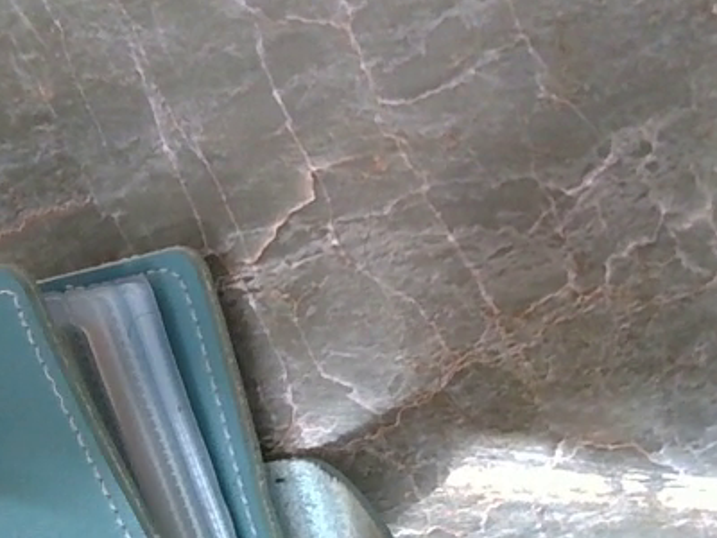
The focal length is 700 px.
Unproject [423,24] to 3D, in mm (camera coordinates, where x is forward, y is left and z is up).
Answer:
(101, -9, 34)

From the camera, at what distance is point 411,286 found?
4.36 inches

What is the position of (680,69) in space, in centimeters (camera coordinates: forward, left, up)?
(9.2, -4.3, 2.6)

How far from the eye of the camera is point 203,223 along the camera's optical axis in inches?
4.70

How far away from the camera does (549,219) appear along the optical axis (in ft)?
0.33

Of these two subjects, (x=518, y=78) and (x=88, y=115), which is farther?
(x=88, y=115)

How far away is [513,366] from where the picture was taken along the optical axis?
0.11 metres

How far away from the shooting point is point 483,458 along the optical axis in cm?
11.4

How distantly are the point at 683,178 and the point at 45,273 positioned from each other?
110mm

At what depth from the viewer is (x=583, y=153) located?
0.323ft

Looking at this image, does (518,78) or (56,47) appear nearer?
(518,78)

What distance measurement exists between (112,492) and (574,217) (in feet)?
0.27

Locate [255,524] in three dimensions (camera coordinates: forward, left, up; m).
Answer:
(0.117, 0.018, -0.043)

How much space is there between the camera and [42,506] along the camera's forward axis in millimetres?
117

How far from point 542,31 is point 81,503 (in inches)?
3.96

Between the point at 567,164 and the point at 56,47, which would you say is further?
the point at 56,47

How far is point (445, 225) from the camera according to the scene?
10.7cm

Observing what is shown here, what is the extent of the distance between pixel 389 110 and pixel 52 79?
59mm

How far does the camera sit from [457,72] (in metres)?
0.10

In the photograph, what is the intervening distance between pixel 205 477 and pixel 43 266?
1.98 inches
